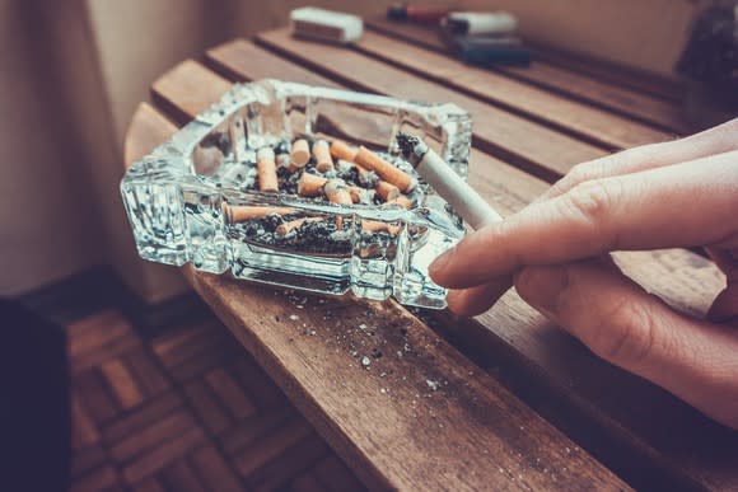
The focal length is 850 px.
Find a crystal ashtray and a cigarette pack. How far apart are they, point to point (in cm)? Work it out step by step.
Crystal ashtray: at (314, 258), depth ~ 36.2 cm
Cigarette pack: at (326, 24), depth ~ 64.7 cm
Gap across the image ~ 17.4 cm
Depth gap = 64.7 - 36.2 = 28.5 cm
Distance = sqrt(gap across the image**2 + depth gap**2) = sqrt(17.4**2 + 28.5**2) = 33.4 cm
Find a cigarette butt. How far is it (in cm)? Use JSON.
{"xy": [252, 212], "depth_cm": 35.8}
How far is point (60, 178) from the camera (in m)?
0.852
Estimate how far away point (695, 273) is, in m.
0.403
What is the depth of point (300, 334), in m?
0.346
